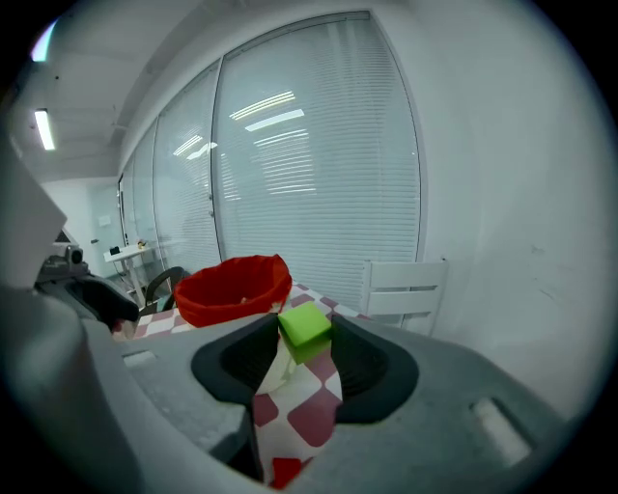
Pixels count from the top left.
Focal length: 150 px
| green block (x, y) | (305, 332) |
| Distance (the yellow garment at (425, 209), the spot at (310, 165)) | Not in this picture. |
| spatial distance the spot at (371, 272) to the spot at (344, 310) | 204 mm. |
| pixel of the white chair | (405, 287) |
| estimated 3D distance, the spot at (309, 112) to the spot at (263, 194) | 455 mm. |
| the red-lined container depth from viewpoint | 288 mm. |
